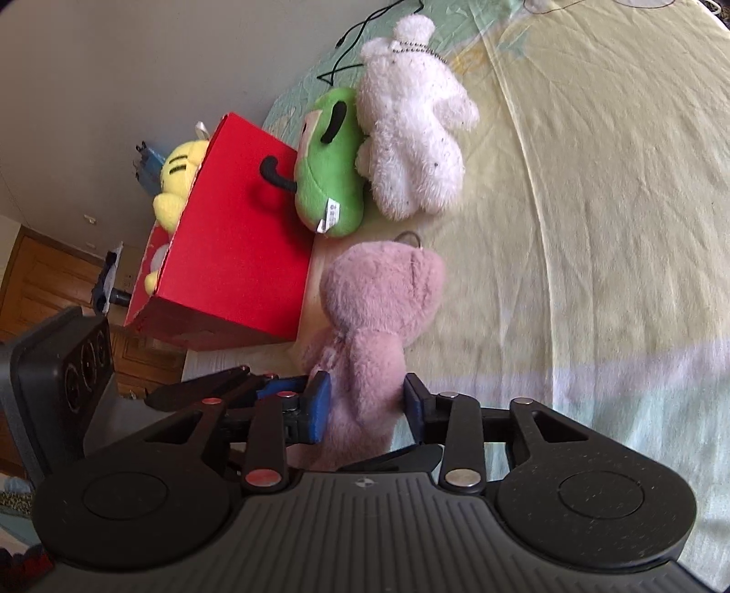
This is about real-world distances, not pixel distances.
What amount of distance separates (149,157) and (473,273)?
1113mm

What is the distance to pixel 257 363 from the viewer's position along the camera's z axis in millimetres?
327

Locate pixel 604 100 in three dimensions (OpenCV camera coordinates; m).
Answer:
(0.144, -0.118, 0.142)

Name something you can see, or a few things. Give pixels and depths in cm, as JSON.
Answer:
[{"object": "bed", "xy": [593, 228], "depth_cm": 13.7}, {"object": "yellow plush", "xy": [180, 183], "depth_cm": 24.6}, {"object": "white plush rabbit", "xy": [415, 128], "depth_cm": 18.9}]

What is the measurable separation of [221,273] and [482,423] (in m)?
0.231

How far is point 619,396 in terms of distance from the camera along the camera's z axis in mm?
107

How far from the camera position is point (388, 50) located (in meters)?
0.197

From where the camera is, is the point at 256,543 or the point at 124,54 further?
the point at 124,54

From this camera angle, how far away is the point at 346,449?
113 mm

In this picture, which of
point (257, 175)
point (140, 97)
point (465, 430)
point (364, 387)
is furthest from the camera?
point (140, 97)

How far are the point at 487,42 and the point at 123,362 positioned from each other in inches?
115.53

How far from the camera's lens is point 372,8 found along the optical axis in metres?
0.453

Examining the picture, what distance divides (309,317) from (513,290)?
17.6 cm

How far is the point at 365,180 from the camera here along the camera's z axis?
0.862 feet

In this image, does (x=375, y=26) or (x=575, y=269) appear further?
(x=375, y=26)

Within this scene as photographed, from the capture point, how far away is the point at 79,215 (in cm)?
141.1

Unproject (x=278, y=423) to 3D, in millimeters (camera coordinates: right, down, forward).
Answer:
(-21, 31, 78)

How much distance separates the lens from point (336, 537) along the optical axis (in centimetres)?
4.2
